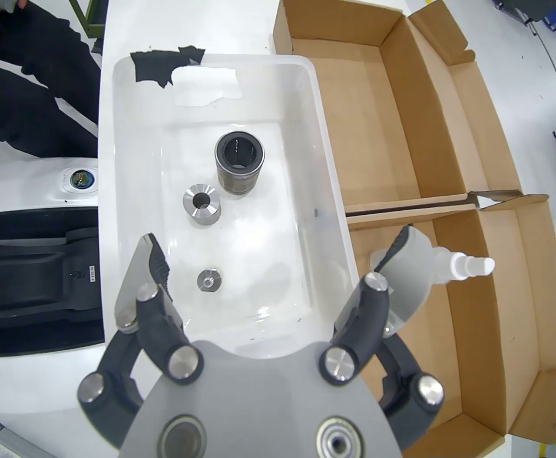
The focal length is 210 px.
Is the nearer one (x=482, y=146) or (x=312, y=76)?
(x=312, y=76)

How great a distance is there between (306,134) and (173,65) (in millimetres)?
150

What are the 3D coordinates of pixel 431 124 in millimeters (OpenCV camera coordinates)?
(241, -142, 296)

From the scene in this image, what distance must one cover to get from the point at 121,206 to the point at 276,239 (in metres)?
0.173

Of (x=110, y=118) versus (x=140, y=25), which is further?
(x=140, y=25)

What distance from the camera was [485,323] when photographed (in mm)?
256

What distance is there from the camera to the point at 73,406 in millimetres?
390

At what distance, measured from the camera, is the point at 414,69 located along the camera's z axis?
307 mm

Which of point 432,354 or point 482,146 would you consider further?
point 482,146

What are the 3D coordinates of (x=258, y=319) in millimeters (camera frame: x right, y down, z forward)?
(-17, 127, 256)

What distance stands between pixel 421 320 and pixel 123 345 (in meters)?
0.366

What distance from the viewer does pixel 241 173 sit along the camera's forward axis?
0.686 feet

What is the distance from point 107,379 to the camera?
63 millimetres

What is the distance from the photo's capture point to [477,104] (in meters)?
0.388

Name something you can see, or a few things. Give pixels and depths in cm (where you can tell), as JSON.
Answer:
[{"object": "clear plastic bin", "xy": [130, 183]}, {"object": "small white bottle", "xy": [460, 266], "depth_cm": 17.7}, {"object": "black cylindrical bearing", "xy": [239, 166]}, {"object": "small silver nut", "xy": [210, 279], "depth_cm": 22.8}, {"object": "silver bushing", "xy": [203, 203], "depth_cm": 22.9}]

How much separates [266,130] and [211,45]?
0.539ft

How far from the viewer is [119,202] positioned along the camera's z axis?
0.550 feet

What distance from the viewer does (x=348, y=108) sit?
32.8cm
